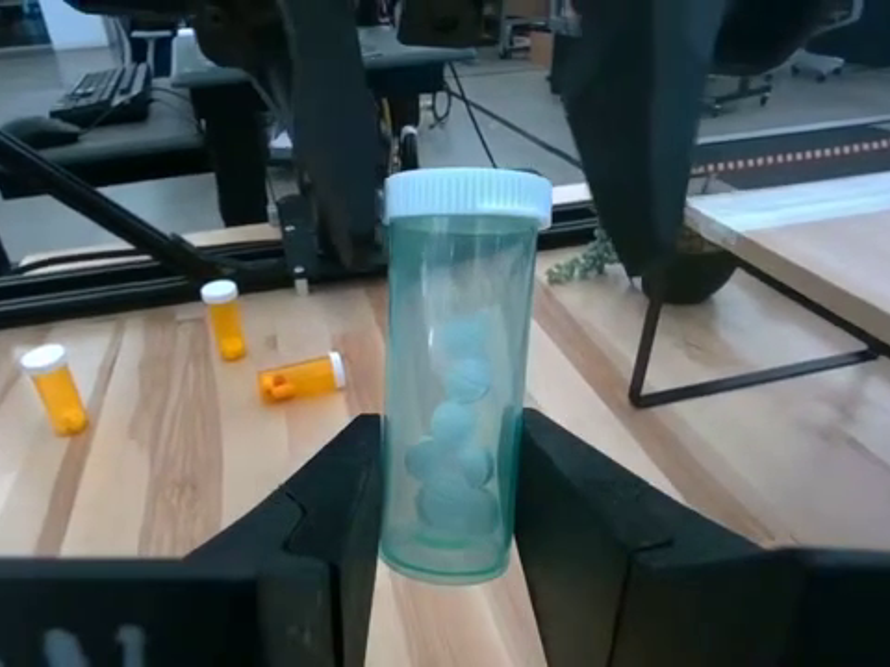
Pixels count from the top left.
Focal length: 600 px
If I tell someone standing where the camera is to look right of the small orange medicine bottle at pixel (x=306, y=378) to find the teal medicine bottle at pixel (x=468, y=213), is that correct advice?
Yes.
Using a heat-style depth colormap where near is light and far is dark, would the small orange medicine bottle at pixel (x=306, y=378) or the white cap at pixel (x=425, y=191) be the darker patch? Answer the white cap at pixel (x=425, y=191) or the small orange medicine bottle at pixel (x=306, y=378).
The small orange medicine bottle.
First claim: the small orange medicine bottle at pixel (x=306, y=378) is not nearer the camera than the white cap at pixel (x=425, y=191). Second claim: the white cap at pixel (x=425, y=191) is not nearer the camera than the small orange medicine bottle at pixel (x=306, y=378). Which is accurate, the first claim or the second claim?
The first claim.
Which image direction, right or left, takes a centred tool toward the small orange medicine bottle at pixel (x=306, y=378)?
Left.
